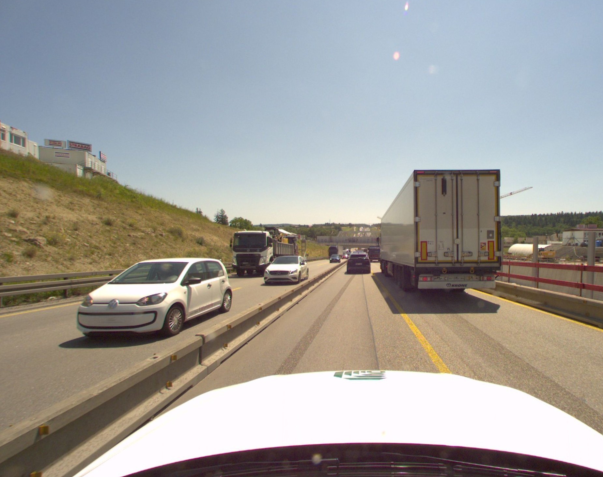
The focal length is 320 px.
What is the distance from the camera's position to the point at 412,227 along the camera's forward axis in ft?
30.9

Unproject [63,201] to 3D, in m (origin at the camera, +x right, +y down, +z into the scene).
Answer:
(-16.49, -2.57, 26.06)

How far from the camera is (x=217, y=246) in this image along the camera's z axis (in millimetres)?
39556

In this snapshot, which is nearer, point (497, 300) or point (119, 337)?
point (119, 337)

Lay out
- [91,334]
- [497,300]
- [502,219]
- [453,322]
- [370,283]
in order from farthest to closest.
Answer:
[370,283]
[497,300]
[502,219]
[91,334]
[453,322]

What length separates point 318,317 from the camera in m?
7.59

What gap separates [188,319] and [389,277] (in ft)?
46.3

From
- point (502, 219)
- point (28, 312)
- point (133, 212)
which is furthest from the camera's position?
point (133, 212)

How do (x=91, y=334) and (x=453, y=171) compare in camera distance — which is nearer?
(x=91, y=334)

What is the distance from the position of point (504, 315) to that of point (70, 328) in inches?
376

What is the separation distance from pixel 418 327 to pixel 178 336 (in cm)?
459

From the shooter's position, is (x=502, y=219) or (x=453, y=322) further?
(x=502, y=219)

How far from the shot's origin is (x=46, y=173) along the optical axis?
2786 centimetres

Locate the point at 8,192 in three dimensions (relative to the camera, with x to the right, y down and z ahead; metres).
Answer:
(-16.98, -2.60, 22.32)

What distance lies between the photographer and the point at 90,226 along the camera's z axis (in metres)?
24.4

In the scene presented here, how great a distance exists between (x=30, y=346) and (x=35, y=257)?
13587 millimetres

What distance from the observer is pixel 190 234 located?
3754 centimetres

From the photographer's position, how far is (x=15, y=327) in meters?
7.92

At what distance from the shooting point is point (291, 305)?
29.1 ft

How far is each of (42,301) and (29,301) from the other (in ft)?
0.96

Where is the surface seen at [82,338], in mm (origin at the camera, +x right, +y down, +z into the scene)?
(-3919, 1841, 6574)

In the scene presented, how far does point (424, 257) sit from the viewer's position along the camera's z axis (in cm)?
862

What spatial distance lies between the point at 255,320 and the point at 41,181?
27.3 meters
